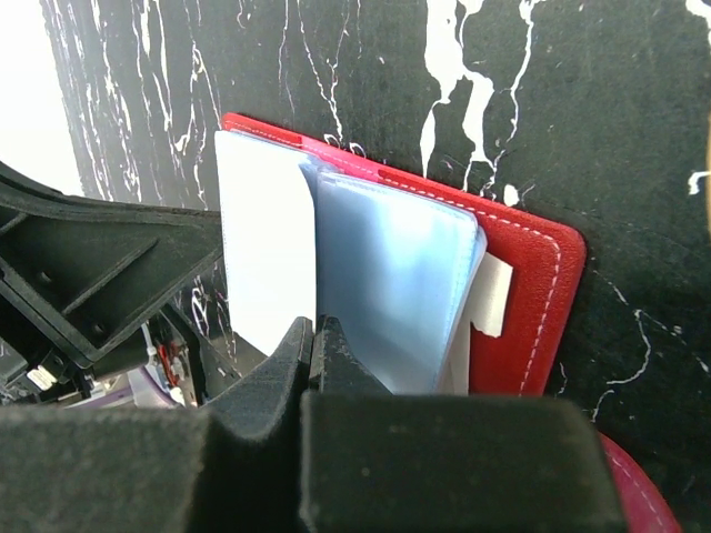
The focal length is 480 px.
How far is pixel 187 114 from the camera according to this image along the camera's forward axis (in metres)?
0.244

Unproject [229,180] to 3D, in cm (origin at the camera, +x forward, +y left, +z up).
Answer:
(19.7, 5.2, 3.5)

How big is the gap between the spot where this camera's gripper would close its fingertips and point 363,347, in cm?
1.7

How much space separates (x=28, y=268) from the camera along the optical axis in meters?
0.186

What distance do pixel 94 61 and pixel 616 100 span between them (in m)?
0.399

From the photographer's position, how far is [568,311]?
3.96 inches

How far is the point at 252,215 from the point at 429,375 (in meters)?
0.098

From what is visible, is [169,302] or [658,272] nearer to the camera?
[658,272]

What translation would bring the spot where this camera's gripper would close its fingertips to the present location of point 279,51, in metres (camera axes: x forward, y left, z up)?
(0.015, 0.014, 0.092)

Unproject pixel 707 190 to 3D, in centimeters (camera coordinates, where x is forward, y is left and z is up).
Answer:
(7.8, -5.6, 1.2)

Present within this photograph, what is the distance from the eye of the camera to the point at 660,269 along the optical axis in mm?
86

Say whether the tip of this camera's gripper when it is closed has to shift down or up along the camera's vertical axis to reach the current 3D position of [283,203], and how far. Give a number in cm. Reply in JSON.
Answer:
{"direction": "up", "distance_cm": 4.1}

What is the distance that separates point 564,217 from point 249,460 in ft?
0.259

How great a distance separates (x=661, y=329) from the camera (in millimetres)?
88

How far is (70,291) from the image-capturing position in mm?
197

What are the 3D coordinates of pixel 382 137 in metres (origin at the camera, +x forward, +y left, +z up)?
(0.134, -0.007, 0.036)

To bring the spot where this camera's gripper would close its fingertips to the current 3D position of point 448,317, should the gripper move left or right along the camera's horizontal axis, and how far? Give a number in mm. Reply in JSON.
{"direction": "right", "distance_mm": 36}

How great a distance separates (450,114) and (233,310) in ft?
0.486

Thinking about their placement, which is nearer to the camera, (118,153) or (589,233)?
(589,233)

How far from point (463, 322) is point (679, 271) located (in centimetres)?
4.9

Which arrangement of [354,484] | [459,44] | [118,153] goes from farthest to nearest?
[118,153] > [459,44] > [354,484]

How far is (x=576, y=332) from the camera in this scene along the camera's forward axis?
102 mm

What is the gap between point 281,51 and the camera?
0.531ft

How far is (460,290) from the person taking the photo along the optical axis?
11.6 centimetres

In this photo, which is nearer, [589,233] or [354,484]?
[354,484]

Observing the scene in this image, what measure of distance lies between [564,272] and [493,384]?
3.6cm

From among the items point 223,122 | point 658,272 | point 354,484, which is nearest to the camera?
point 354,484
